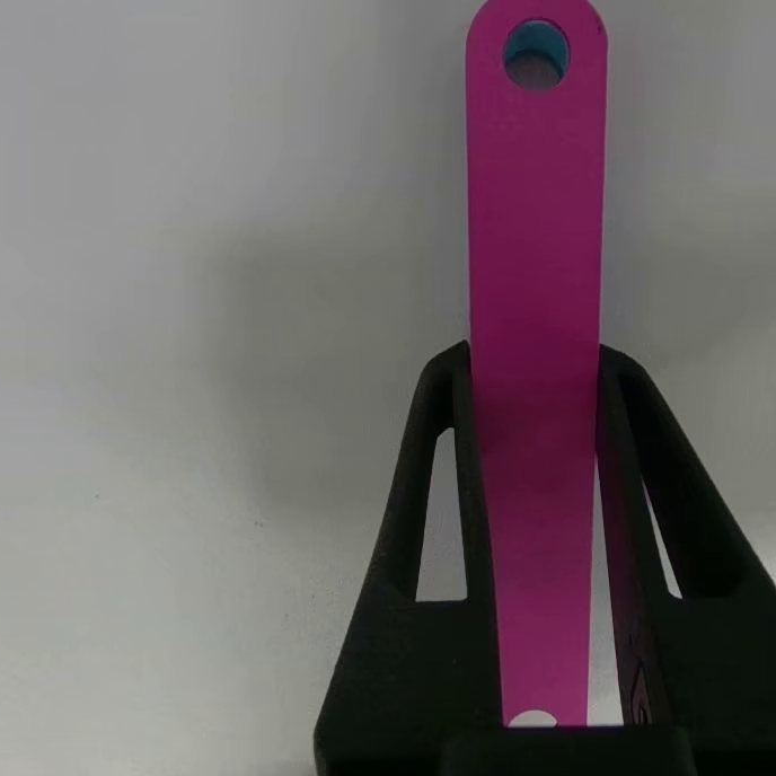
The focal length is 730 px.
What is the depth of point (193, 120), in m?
0.12
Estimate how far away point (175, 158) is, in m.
0.12
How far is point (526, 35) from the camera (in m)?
0.10
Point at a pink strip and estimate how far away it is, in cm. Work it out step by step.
Location: (536, 226)
Endpoints: (472, 362), (598, 362)
Size in pixels = 598 - 472 = 126 px
Physical size ≈ 1.9 cm
Depth = focal length * physical size / size in pixels = 730 * 1.9 / 126 = 11.0 cm
